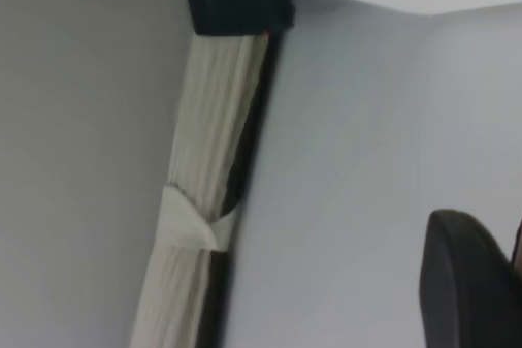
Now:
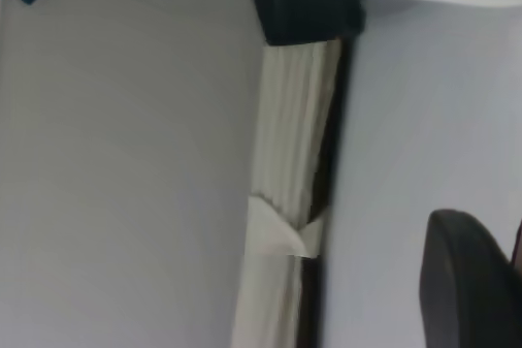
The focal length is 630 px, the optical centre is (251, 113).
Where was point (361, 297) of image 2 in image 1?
[266, 292]
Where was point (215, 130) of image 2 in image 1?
[134, 116]
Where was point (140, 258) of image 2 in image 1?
[44, 243]
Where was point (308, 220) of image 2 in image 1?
[221, 214]
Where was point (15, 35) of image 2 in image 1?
out of view
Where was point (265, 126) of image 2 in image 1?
[186, 116]
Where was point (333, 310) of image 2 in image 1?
[238, 304]
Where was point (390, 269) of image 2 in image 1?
[297, 264]
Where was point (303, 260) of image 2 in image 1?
[212, 254]
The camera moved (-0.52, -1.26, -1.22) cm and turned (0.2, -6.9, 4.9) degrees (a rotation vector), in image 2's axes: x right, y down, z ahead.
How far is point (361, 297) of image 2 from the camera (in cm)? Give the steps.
Same point in image 1: (266, 292)
Lens distortion: small
With the camera's turn undone = (266, 292) rotated by (-0.2, 6.9, -4.9) degrees = (358, 291)
Shift in y = 291 − 297 = -6 px, too small to triangulate
Depth by eye ≈ 100.1 cm
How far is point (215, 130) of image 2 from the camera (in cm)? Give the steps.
Same point in image 1: (134, 116)
Lens distortion: small
With the camera's turn undone = (134, 116) rotated by (-0.2, 6.9, -4.9) degrees = (212, 125)
Shift in y = 125 − 130 = -5 px, too small to triangulate
Depth by eye ≈ 149.2 cm
